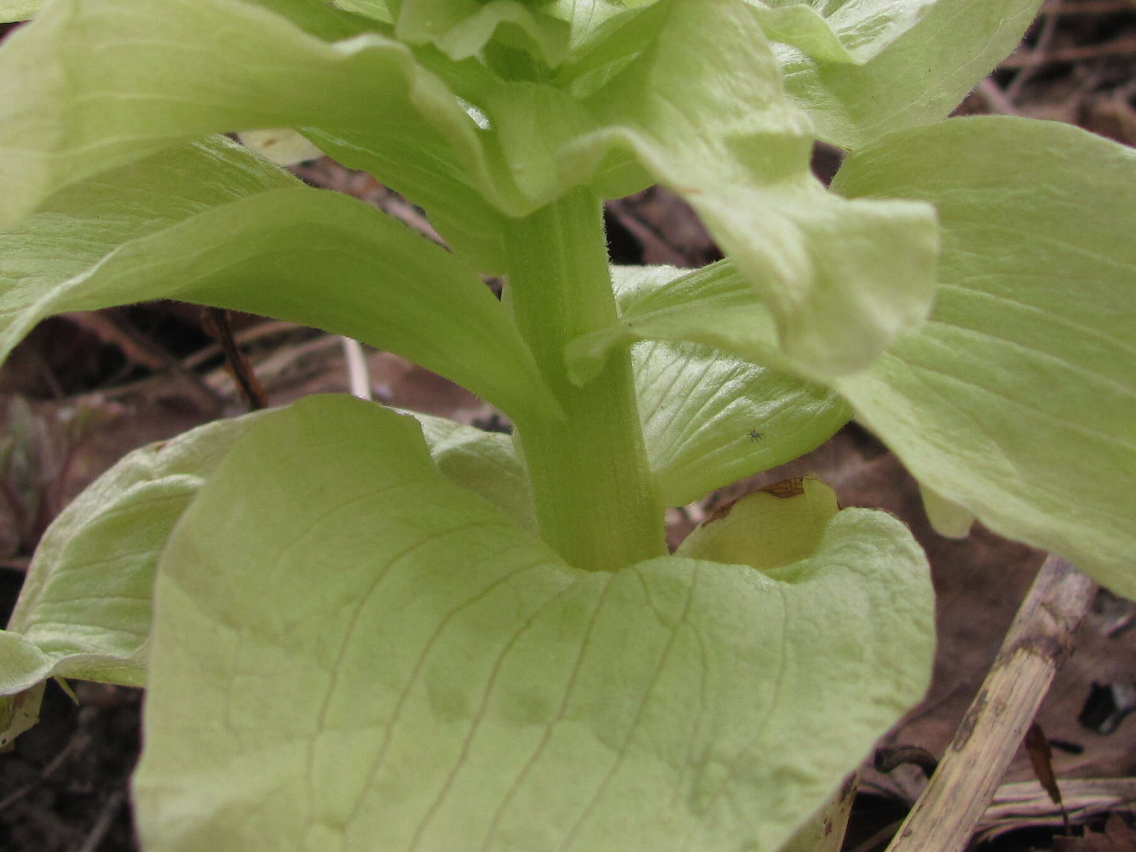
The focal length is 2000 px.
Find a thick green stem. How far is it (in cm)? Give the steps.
Location: (598, 409)
Edge pixels: (552, 202), (607, 565)
Span in pixels = sqrt((607 - 552)**2 + (565 - 202)**2) = 367 px
Physical span ~ 3.7 cm
Distance from the camera = focal length * physical span / span in pixels = 2000 * 3.7 / 367 = 20.2 cm
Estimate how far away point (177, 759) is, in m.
0.159
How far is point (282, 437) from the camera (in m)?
0.182
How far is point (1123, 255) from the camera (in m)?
0.177
